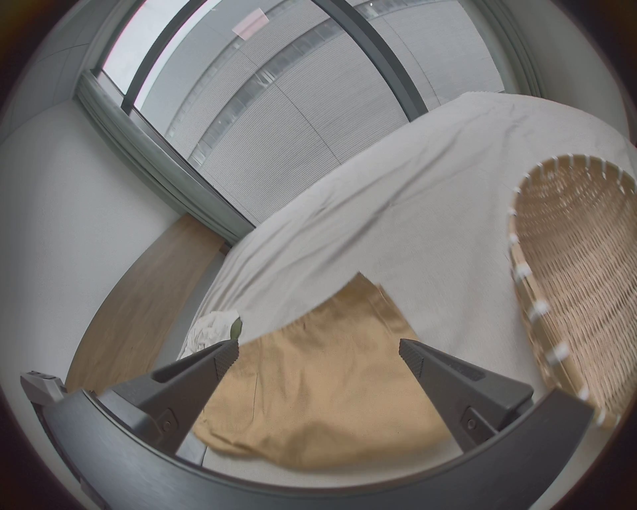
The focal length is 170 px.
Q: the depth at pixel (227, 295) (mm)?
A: 659
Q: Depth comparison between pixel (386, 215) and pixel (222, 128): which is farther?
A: pixel (222, 128)
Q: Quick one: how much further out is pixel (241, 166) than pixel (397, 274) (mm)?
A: 798
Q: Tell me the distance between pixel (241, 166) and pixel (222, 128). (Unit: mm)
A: 287
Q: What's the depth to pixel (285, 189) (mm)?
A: 1123
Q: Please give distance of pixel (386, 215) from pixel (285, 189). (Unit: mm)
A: 943
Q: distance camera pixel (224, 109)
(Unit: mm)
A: 795
